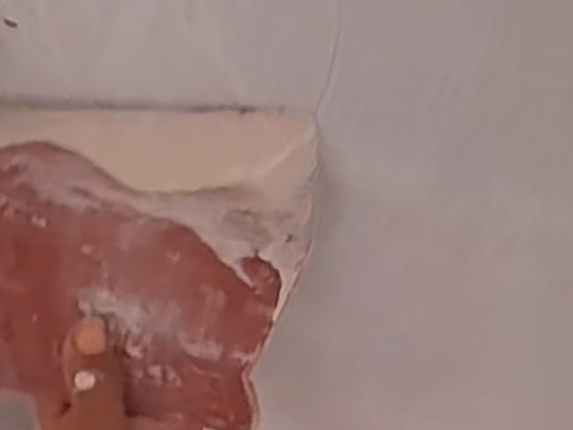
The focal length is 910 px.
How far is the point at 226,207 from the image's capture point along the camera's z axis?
395mm

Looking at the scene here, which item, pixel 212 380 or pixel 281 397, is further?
pixel 281 397

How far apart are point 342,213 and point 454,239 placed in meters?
0.052

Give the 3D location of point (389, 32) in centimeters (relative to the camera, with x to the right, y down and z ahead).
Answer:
(3.7, -6.6, 32.6)

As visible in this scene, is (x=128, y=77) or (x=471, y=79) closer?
(x=471, y=79)

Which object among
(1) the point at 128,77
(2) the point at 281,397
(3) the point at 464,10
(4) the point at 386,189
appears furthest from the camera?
(2) the point at 281,397

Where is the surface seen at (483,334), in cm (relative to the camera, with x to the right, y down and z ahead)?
(9.2, 5.6, 42.1)

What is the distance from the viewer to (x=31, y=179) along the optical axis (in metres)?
0.455

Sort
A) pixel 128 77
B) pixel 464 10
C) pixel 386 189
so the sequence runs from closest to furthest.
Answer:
pixel 464 10 → pixel 386 189 → pixel 128 77

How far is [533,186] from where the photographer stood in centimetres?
33.9

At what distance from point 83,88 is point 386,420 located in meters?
0.245

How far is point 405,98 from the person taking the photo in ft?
1.125

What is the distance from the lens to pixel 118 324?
435 millimetres

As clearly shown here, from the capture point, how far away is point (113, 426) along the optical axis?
40.7 cm

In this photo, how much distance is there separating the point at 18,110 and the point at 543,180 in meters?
0.258

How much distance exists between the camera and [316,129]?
37.1 cm

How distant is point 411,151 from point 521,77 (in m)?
0.061

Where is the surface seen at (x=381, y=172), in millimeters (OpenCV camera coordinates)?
(39, -18, 374)

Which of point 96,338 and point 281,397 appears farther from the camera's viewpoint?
point 281,397

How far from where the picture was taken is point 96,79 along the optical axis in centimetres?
42.9

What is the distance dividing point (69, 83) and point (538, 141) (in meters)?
0.227

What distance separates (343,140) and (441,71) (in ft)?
0.196

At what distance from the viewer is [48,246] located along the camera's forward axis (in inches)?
17.86
